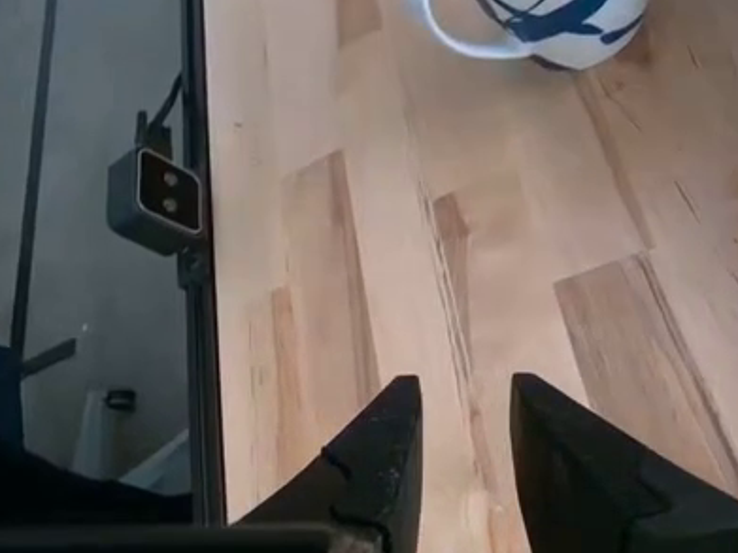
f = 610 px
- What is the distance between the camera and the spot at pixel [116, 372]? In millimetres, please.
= 1665
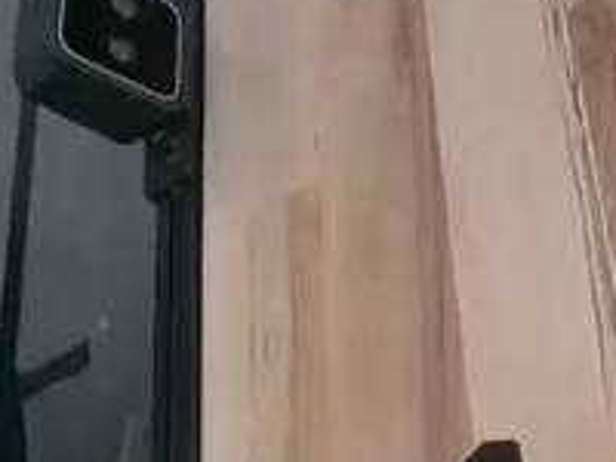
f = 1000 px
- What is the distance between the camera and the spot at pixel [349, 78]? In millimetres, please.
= 310
